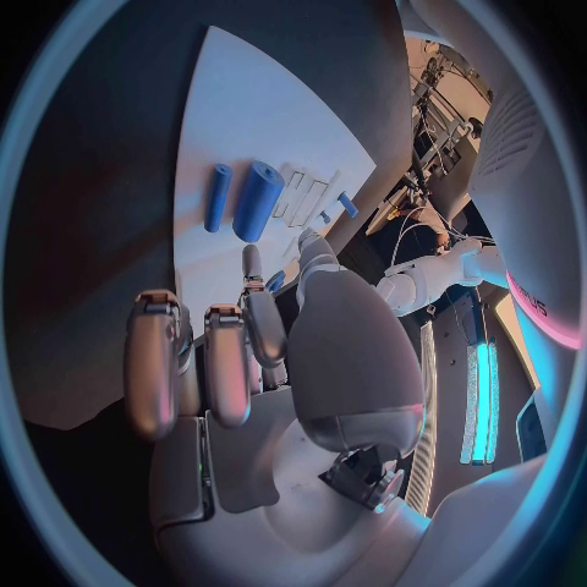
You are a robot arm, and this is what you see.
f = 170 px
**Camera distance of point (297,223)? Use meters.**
0.232 meters

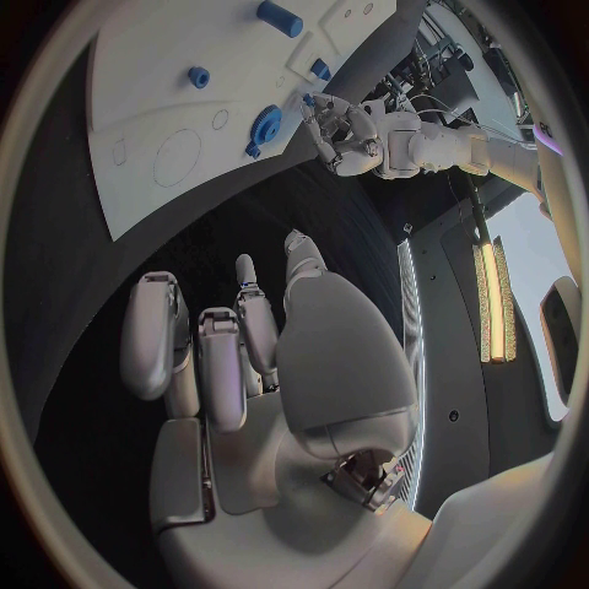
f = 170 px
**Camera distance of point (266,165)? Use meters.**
0.397 meters

